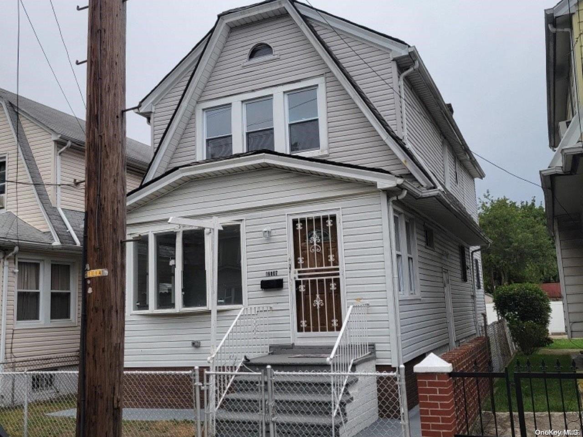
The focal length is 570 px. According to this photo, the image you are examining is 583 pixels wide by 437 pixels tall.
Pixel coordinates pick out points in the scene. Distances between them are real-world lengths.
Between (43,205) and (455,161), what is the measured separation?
12.7 m

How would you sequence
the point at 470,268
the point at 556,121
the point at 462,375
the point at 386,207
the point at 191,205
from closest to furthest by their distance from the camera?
the point at 462,375, the point at 386,207, the point at 191,205, the point at 556,121, the point at 470,268

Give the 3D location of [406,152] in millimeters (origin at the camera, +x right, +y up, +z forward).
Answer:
(2161, 1232, 10664)

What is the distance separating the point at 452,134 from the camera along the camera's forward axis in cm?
1664

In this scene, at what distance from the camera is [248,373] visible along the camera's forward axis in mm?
7582

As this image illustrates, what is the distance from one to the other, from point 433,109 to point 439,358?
9233 mm

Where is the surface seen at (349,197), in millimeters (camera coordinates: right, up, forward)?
(1042, 372, 10227)

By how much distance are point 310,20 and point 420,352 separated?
7.66m

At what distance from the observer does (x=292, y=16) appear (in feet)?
40.2

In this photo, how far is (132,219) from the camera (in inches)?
475

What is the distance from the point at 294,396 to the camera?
8.40m

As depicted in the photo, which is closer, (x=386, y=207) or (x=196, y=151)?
(x=386, y=207)

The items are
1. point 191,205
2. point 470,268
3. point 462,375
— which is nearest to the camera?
point 462,375

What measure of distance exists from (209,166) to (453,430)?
675 cm

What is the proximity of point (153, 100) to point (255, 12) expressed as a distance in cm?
356

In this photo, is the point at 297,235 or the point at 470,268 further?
the point at 470,268

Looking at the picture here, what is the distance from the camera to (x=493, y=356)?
1402 centimetres

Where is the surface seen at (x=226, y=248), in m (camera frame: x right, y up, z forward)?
(-1.30, -0.59, 11.31)

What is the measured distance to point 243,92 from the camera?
1275cm

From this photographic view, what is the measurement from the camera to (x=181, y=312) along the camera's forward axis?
11.2 m

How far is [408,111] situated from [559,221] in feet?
13.4

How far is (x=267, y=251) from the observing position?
35.5ft
